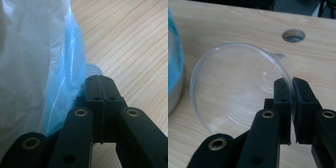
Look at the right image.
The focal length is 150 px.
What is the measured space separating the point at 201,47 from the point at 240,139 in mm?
320

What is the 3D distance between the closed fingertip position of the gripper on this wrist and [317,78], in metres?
0.15

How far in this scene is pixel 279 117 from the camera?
0.226 ft

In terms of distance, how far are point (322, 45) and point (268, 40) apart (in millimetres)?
111

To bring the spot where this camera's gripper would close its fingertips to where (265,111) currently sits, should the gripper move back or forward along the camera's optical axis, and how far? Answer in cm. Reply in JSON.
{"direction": "back", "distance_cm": 3.6}

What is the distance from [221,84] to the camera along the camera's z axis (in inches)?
6.59

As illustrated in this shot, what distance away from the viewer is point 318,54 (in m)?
0.27

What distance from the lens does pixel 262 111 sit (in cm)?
7.5

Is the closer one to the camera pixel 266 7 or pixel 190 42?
pixel 190 42

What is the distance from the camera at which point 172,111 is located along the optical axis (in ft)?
0.84

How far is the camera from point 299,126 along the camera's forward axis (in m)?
0.08

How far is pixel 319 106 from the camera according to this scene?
0.07 metres

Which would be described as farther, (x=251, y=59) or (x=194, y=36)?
(x=194, y=36)

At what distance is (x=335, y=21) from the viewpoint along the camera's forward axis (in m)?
0.32

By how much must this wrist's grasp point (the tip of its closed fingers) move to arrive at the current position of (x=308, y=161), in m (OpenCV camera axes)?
(0.040, 0.084, 0.059)

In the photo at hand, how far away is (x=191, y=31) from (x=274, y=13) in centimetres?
21.3

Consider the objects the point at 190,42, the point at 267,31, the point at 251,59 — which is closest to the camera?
the point at 251,59

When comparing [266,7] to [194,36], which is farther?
[266,7]

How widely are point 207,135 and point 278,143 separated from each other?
0.18 m

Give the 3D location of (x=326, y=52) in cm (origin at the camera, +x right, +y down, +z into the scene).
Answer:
(13.8, -5.8, 26.6)

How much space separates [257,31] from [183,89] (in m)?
0.20

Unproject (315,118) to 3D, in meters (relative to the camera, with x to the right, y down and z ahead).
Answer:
(0.030, 0.016, 0.068)

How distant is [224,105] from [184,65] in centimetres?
19.5

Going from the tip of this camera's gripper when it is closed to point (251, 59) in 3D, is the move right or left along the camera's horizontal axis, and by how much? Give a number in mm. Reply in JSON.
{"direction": "left", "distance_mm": 25}

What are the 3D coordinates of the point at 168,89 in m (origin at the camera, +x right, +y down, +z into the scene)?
(-0.110, 0.007, 0.221)

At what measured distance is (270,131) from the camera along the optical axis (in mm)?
60

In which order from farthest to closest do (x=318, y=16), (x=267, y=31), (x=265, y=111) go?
(x=318, y=16), (x=267, y=31), (x=265, y=111)
